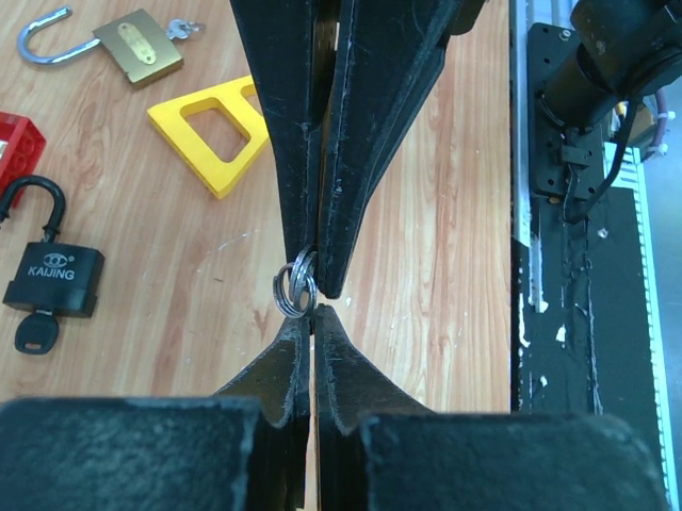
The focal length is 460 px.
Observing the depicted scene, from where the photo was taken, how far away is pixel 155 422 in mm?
33

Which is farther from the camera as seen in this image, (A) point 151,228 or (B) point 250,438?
(A) point 151,228

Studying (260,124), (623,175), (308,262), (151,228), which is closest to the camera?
(308,262)

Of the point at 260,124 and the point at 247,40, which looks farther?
the point at 260,124

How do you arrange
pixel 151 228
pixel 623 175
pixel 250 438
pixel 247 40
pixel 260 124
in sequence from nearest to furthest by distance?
pixel 250 438 < pixel 247 40 < pixel 151 228 < pixel 260 124 < pixel 623 175

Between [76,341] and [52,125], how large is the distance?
0.184 m

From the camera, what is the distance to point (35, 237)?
0.341 meters

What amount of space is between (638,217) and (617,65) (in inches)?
6.13

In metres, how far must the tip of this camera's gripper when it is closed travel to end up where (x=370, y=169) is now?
0.065

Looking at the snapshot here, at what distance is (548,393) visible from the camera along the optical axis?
1.231ft

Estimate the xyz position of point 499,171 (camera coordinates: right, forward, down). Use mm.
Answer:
(146, 435, -78)

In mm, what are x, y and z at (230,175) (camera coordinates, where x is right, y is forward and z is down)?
(-89, 369, -65)

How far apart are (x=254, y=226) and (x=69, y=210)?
145 mm

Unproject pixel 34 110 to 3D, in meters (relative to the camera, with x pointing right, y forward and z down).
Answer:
(-0.258, 0.373, -0.122)

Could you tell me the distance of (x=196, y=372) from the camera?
33.2 centimetres

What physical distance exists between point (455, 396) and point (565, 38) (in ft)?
1.286

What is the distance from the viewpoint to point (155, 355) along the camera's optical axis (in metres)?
0.330

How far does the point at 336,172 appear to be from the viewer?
0.097 meters

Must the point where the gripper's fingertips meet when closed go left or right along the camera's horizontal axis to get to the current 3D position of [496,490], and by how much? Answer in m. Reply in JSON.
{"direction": "right", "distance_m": 0.019}

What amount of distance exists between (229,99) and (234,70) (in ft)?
0.150

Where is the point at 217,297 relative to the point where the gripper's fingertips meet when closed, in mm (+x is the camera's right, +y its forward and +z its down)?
(-86, 203, 14)

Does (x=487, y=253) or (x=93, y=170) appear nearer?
(x=93, y=170)

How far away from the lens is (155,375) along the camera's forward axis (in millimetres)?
326

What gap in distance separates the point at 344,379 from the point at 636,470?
0.191ft

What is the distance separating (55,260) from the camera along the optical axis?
1.027 ft

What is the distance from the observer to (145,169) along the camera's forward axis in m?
0.374

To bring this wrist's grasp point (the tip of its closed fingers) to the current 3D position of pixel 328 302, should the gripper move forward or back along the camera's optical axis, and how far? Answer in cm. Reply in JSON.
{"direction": "forward", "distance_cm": 21.7}
